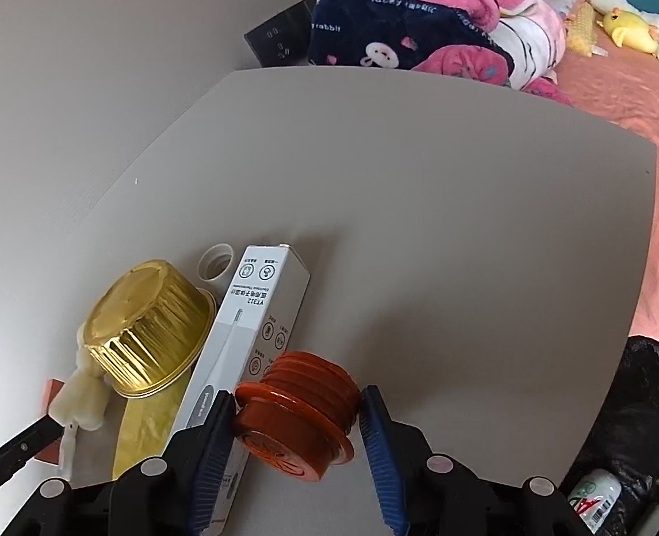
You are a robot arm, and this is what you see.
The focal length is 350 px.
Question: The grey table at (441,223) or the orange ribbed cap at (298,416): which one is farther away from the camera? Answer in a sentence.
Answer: As for the grey table at (441,223) and the orange ribbed cap at (298,416), the farther away is the grey table.

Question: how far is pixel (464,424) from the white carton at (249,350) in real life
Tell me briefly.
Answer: Straight-line distance, the white carton at (249,350) to pixel (464,424): 9.4 cm.

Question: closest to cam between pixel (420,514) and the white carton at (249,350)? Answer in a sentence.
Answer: In the comparison between pixel (420,514) and the white carton at (249,350), the closer to the camera is pixel (420,514).

